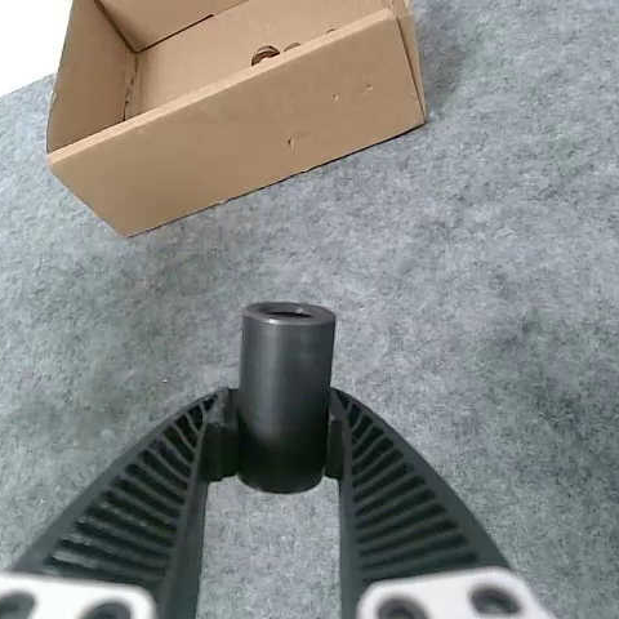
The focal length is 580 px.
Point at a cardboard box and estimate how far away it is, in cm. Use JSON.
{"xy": [167, 125], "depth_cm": 27.9}
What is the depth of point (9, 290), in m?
0.362
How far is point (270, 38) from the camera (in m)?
0.387
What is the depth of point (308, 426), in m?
0.122
